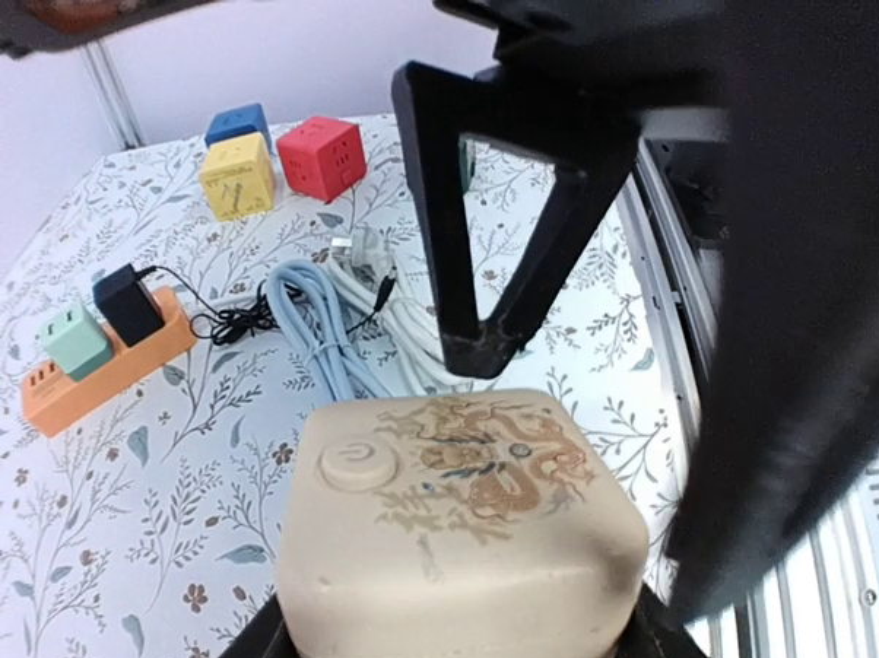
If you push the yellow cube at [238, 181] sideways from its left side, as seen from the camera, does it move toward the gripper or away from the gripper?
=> Toward the gripper.
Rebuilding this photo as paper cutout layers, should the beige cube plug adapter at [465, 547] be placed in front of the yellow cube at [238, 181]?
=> Yes.
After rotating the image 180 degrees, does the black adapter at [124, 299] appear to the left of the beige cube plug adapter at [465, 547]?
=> No.
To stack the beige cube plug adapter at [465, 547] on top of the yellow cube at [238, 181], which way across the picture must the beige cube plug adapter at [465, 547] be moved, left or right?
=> Left.
